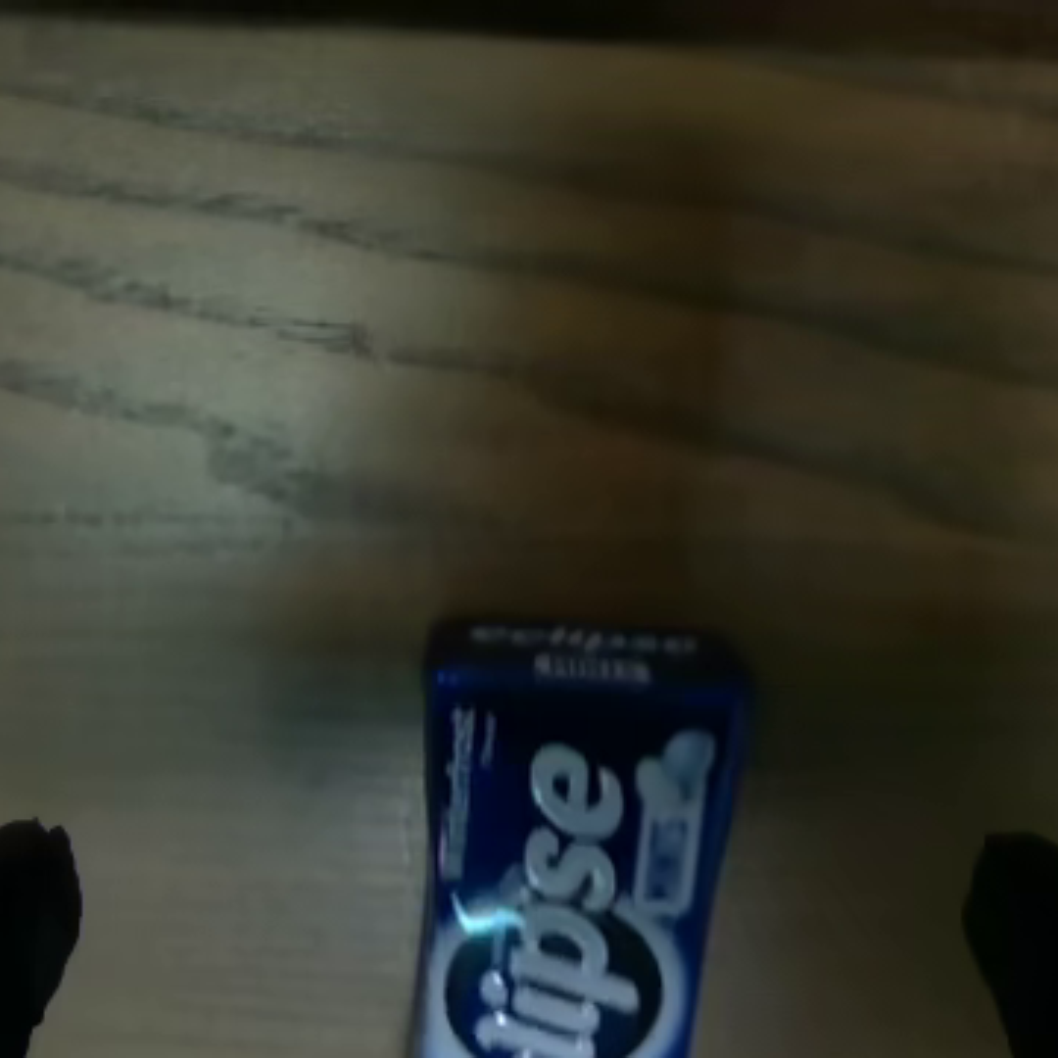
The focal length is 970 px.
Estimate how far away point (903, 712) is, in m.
0.135
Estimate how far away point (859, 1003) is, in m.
0.144
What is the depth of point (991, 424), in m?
0.128
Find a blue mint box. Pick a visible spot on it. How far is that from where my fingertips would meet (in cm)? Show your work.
Where the fingertips would meet: at (535, 834), depth ≈ 9.9 cm
Blue mint box: at (586, 718), depth ≈ 10.8 cm
Ahead = object depth - fingertip depth = 10.8 - 9.9 = 0.9 cm
Right of the fingertips ≈ 0.6 cm
Down from the fingertips ≈ -1.0 cm
Distance = √(ahead² + right² + down²) = √(0.9² + 0.6² + (-1.0)²) = 1.5 cm
